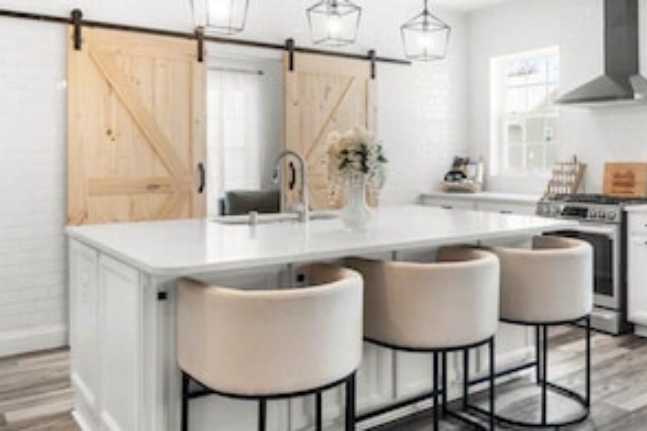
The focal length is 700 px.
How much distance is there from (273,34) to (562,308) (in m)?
3.66

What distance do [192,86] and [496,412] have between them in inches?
133

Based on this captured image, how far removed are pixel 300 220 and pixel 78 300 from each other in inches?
42.8

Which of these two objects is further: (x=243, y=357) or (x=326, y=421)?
(x=326, y=421)

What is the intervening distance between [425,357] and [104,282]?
1.47 meters

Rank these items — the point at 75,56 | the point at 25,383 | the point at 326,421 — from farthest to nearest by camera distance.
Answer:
the point at 75,56 → the point at 25,383 → the point at 326,421

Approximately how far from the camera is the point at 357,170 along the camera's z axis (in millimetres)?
3265

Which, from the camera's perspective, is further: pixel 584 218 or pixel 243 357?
pixel 584 218

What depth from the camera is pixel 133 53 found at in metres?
5.27

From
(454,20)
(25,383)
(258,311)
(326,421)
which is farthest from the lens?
(454,20)

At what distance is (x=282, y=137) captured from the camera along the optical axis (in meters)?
5.97

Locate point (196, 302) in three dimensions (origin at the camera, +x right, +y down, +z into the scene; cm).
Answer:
(-40, 29, 244)

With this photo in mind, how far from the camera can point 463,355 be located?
352 centimetres

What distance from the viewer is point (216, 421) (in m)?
2.84

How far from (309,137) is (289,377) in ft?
12.8

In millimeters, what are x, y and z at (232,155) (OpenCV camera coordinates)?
(-793, -559, 6672)

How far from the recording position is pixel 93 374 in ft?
10.9

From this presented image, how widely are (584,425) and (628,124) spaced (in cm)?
305

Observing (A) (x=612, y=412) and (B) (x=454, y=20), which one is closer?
(A) (x=612, y=412)

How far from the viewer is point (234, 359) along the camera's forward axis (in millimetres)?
2311

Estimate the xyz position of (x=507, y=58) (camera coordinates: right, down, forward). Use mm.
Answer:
(1805, -1548, 6619)

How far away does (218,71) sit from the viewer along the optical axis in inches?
258

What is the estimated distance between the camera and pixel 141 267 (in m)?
2.43
